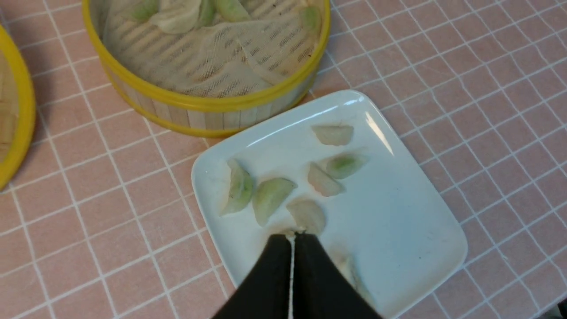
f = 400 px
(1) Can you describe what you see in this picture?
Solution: A white square plate holding several small pale and green dumpling-like pieces sits on a tiled surface beside round containers with yellow rims, with a dark gripper reaching in from the bottom edge.
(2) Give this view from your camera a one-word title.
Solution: Dumplings
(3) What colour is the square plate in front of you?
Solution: The square plate is white.
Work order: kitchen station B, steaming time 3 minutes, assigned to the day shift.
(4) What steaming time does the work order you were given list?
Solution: The work order lists a steaming time of 3 minutes.
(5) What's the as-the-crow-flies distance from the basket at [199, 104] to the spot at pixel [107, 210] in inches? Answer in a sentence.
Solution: The distance from the basket at [199, 104] to the spot at pixel [107, 210] is 5.6 inches.
